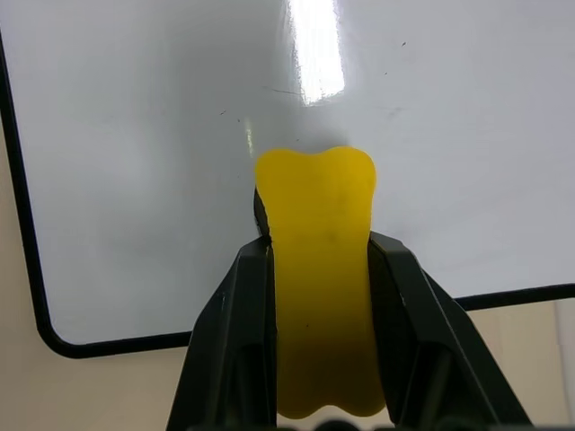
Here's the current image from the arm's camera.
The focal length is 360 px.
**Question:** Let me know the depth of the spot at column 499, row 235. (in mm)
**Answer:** 115

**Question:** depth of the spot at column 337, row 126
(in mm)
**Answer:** 114

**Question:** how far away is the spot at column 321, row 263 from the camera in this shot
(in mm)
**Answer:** 84

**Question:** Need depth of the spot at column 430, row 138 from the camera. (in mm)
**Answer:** 113

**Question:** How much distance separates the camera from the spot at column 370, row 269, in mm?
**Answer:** 85

